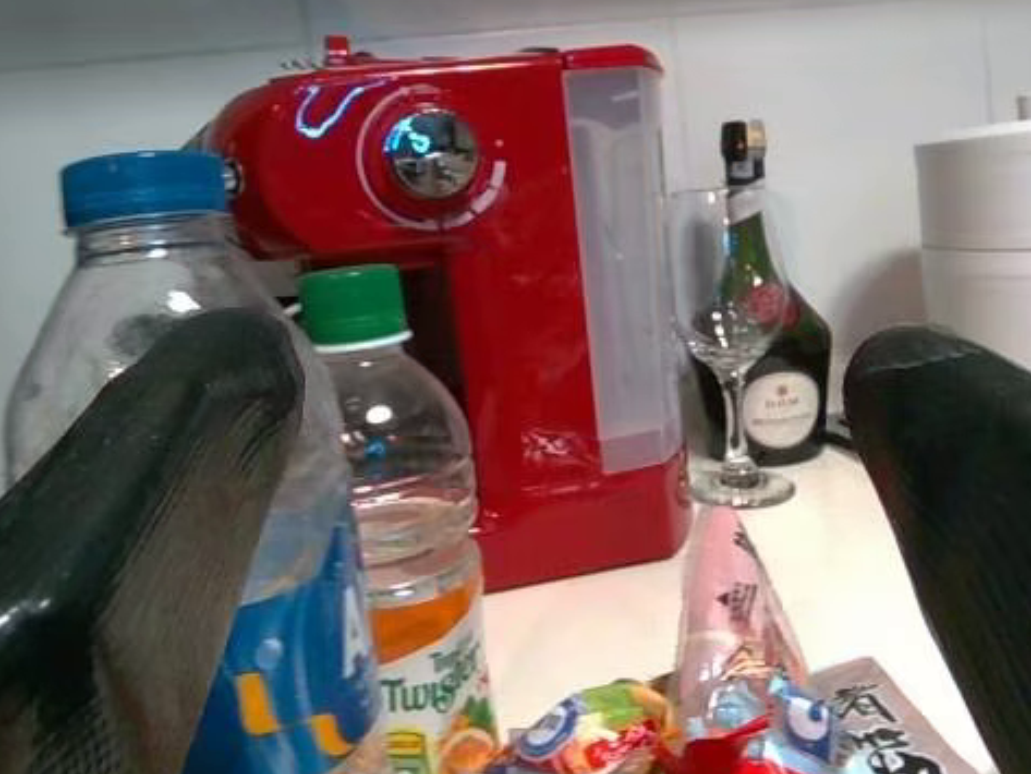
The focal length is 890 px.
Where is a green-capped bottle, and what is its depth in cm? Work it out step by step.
Location: (384, 480)
Opposite edges: (362, 266), (459, 740)
Apparent size = √((459 - 362)² + (740 - 266)²) = 484 px
Physical size ≈ 13.4 cm
Depth = focal length × physical size / apparent size = 890 × 13.4 / 484 = 24.6 cm
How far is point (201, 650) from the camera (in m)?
0.076
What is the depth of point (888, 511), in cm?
9.3
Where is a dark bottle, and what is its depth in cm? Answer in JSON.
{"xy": [763, 325], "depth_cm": 58.8}
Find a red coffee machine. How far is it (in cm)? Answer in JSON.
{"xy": [458, 286], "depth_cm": 46.4}
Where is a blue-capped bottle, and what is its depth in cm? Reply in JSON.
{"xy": [288, 637], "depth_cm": 14.9}
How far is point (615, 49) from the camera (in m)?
0.474
